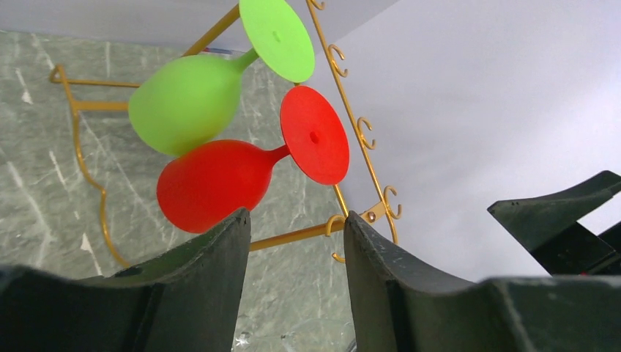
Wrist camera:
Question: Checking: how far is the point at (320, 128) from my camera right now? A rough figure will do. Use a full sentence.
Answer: The camera is separated from the point at (320, 128) by 238 mm.

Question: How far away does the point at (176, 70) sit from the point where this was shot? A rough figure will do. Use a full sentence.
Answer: The image puts the point at (176, 70) at a depth of 270 mm.

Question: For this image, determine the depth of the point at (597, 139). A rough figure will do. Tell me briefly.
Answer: The point at (597, 139) sits 595 mm from the camera.

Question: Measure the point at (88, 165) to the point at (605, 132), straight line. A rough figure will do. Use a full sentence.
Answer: Between the point at (88, 165) and the point at (605, 132), the distance is 869 mm.

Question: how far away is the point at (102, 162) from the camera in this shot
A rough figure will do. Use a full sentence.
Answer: In camera coordinates, the point at (102, 162) has a depth of 431 mm.

